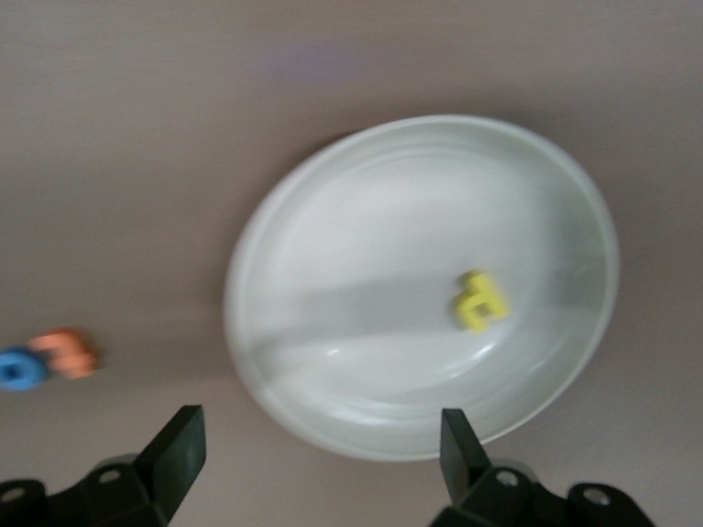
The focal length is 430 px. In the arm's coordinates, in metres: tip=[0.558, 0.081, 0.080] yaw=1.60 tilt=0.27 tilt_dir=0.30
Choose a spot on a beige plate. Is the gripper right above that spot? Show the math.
Beige plate: pixel (330, 329)
Where the gripper would land: (322, 319)
Offset right in the picture: about 0.004 m
Offset up in the picture: about -0.007 m
Picture right, in the arm's axes = (cos(yaw), sin(yaw)) = (cos(1.60), sin(1.60)) = (-0.029, 1.000)
Picture up, in the arm's axes = (-sin(yaw), cos(yaw)) = (-1.000, -0.029)
Move = offset right * picture right + offset up * picture up = 0.004 * (-0.029, 1.000) + (-0.007) * (-1.000, -0.029) = (0.007, 0.004) m
New position = tip + move = (0.558, 0.081) + (0.007, 0.004) = (0.565, 0.085) m
Distance to move = sqrt(0.007^2 + 0.004^2) = 0.008 m
Lined up (within 0.02 m)? 0.008 < 0.02, so yes
